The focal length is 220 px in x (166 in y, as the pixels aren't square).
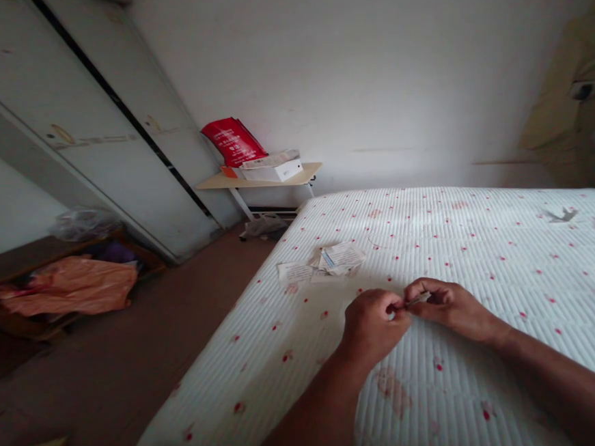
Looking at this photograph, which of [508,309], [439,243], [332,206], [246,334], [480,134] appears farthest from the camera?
[480,134]

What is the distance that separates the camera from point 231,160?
1392 millimetres

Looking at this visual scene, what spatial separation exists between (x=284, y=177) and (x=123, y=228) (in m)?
1.025

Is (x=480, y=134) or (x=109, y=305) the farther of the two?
(x=109, y=305)

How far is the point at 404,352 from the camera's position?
287 millimetres

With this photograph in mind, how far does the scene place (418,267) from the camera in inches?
15.77

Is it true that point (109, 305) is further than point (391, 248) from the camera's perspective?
Yes

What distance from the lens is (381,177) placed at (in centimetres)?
126.2

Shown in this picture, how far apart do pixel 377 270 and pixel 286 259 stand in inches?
8.45

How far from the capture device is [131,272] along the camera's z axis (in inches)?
57.02

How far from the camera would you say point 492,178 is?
38.17 inches

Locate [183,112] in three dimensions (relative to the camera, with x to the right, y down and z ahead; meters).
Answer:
(-0.733, -0.958, 1.517)

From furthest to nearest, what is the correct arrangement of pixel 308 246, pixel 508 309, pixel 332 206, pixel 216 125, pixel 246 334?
pixel 216 125
pixel 332 206
pixel 308 246
pixel 246 334
pixel 508 309

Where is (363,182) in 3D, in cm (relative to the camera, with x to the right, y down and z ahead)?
(43.5, -36.2, 136.2)

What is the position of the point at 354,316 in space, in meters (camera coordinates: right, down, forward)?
(0.074, 0.159, 0.277)

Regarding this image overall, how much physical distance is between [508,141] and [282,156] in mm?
1212

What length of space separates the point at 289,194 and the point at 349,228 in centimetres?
126.0

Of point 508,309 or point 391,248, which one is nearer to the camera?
point 508,309

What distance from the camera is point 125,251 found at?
1571mm

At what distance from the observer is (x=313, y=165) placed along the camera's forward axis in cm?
137.7

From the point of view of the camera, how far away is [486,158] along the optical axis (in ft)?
3.006

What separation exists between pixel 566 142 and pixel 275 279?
1.440 metres

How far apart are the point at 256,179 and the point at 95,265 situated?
101.2 centimetres
